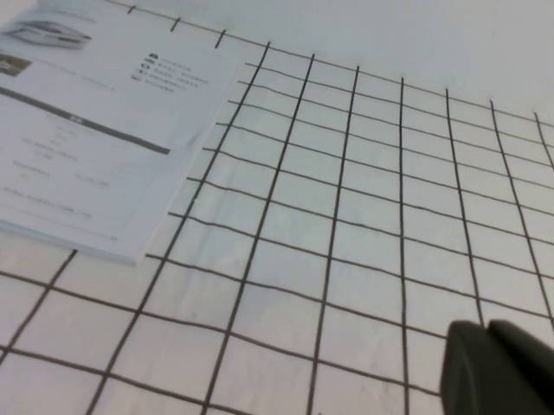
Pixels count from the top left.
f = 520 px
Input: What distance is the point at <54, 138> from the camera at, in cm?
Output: About 36.0 cm from the camera.
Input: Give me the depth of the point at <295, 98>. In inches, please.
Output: Depth: 18.8 in.
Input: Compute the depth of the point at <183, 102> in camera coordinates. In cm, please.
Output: Close to 43.2 cm.
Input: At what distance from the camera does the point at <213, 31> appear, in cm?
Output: It's roughly 53.7 cm from the lens.
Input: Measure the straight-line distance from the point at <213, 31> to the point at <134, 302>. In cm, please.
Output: Estimated: 34.7 cm.
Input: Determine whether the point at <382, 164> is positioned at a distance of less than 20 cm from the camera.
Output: No.
